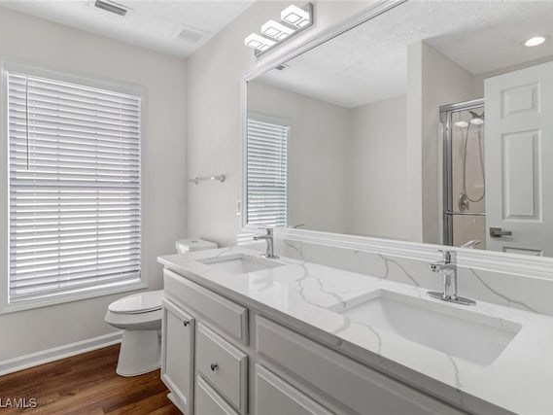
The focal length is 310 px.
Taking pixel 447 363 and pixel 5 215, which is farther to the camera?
pixel 5 215

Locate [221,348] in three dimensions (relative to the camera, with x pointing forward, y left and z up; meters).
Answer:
(1.23, 0.22, -0.56)

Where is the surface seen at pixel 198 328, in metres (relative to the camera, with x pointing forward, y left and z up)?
(1.40, 0.35, -0.55)

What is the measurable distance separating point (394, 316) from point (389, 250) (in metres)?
0.30

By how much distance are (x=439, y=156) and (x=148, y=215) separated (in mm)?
2345

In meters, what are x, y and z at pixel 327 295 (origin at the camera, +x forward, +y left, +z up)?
(1.06, -0.17, -0.30)

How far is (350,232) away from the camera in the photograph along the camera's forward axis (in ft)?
4.84

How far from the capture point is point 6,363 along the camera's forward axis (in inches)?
82.6

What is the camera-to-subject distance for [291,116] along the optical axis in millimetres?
1811

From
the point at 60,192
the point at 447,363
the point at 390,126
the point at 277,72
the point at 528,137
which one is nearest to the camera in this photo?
the point at 447,363

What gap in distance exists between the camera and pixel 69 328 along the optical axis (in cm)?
234

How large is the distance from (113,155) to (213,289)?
1.83 meters

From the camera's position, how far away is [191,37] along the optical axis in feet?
8.09

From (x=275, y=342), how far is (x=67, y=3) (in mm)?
2467

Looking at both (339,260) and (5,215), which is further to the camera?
(5,215)

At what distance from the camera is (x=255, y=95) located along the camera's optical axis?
2.04 meters

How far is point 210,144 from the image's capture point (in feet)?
8.32

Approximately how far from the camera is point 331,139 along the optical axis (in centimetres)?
158

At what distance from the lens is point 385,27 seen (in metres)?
1.29

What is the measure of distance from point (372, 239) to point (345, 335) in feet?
2.27

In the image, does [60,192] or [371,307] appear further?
[60,192]

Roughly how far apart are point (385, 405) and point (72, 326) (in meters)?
2.49

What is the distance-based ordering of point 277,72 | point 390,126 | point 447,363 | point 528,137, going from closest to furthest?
point 447,363, point 528,137, point 390,126, point 277,72
